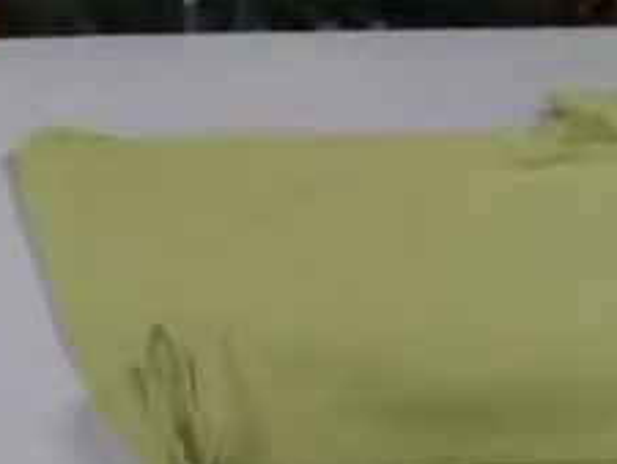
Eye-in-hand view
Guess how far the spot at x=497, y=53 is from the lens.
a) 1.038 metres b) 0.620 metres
b) 0.620 metres
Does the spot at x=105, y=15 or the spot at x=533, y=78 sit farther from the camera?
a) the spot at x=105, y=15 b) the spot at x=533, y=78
a) the spot at x=105, y=15
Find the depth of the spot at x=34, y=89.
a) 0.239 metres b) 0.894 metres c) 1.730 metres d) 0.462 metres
d) 0.462 metres
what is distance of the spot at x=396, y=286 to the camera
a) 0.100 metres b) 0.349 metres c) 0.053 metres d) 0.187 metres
b) 0.349 metres
